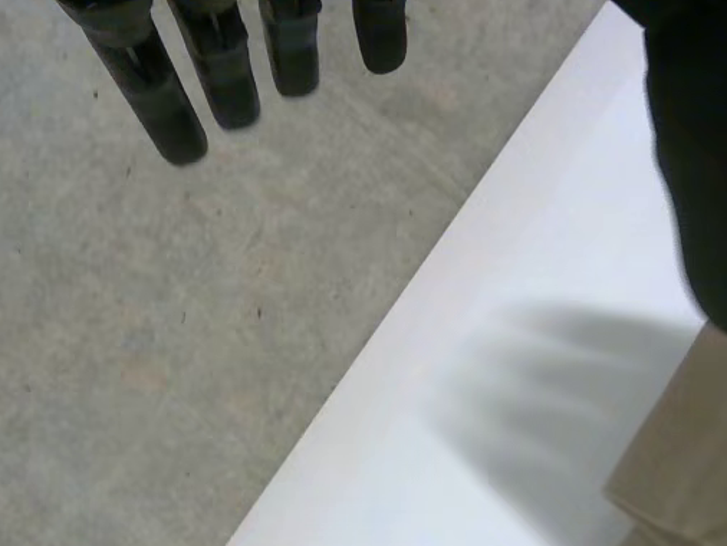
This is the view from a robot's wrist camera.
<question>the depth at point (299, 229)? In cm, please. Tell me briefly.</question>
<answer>53.1 cm or so.</answer>
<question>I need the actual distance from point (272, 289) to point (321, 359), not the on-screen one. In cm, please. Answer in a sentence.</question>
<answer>It's about 8.1 cm.</answer>
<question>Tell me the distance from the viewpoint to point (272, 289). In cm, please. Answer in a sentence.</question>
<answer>That's 52.8 cm.</answer>
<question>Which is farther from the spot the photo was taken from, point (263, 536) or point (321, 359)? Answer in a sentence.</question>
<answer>Point (321, 359) lies farther out.</answer>
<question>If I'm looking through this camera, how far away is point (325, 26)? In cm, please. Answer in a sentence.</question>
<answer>I'd estimate 52.6 cm.</answer>
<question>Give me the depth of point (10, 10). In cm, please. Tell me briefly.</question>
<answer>Estimated at 47.3 cm.</answer>
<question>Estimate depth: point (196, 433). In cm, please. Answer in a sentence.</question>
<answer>The camera is 52.0 cm from point (196, 433).</answer>
